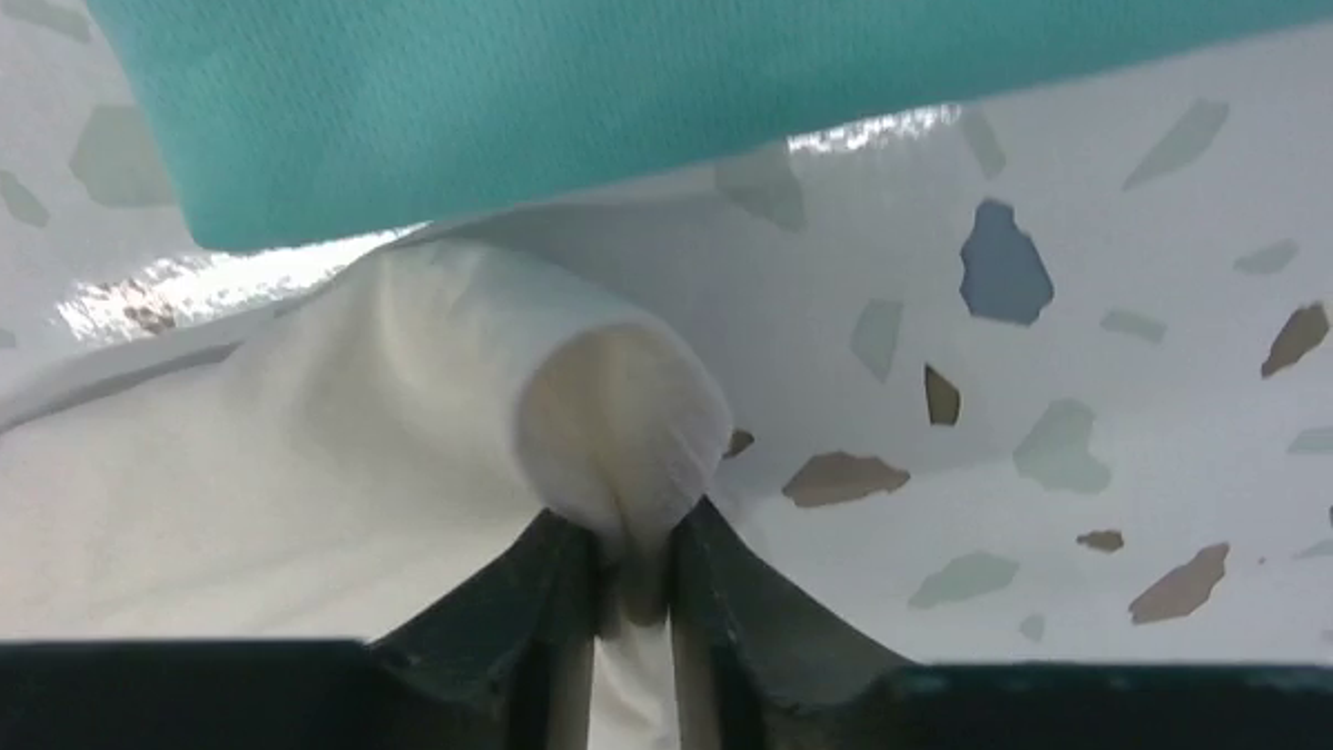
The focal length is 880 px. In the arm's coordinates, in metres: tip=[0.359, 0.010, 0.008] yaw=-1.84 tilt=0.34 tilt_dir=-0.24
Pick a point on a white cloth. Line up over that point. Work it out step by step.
White cloth: pixel (305, 486)
Going straight down, the gripper lands at: (630, 499)
Error right in the picture ~ -0.053 m
Error up in the picture ~ 0.005 m
Picture right, in the arm's axes = (cos(yaw), sin(yaw)) = (cos(-1.84), sin(-1.84)) = (-0.266, -0.964)
Picture up, in the arm's axes = (-sin(yaw), cos(yaw)) = (0.964, -0.266)
Move = error right * picture right + error up * picture up = -0.053 * (-0.266, -0.964) + 0.005 * (0.964, -0.266) = (0.019, 0.050) m
New position = tip + move = (0.359, 0.010) + (0.019, 0.050) = (0.378, 0.060) m
Distance to move = sqrt(0.019**2 + 0.050**2) = 0.053 m
Lined up to begin with (within 0.02 m)? 0.053 >= 0.02, so no
